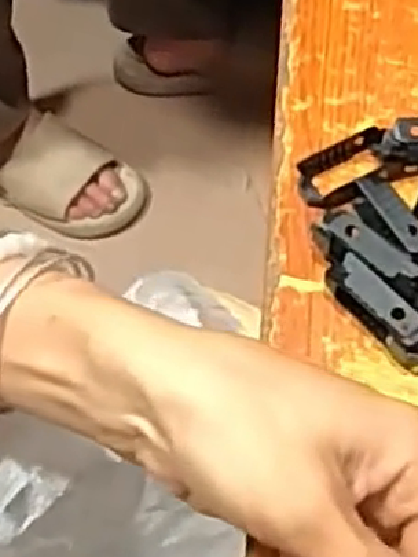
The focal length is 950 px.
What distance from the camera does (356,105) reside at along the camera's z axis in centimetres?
43.9

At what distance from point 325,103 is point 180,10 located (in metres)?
0.673

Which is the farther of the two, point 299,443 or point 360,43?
point 360,43

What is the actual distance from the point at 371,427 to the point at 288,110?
0.224m

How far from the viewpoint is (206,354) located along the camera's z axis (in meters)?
0.259

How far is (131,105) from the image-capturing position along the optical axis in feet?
3.912

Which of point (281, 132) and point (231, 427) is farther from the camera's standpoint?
point (281, 132)

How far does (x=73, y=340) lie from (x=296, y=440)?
7.9 cm

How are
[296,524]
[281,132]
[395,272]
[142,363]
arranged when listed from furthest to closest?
1. [281,132]
2. [395,272]
3. [142,363]
4. [296,524]

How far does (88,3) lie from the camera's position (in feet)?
4.198

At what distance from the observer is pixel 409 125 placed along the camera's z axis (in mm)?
401

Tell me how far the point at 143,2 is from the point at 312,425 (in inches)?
35.89

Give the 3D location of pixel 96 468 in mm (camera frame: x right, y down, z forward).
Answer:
(-48, 82, 422)

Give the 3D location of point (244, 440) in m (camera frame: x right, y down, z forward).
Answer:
(0.009, 0.042, 0.246)

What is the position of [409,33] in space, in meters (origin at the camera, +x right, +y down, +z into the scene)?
(0.098, -0.120, 0.455)

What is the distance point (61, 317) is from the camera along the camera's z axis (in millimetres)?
289

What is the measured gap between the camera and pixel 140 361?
26.5 centimetres

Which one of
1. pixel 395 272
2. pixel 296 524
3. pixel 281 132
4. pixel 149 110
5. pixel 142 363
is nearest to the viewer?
pixel 296 524

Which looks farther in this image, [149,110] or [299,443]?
[149,110]

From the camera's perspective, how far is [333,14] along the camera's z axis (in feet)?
1.526

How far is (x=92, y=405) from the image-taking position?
28.4 cm

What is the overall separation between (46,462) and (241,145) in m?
0.792
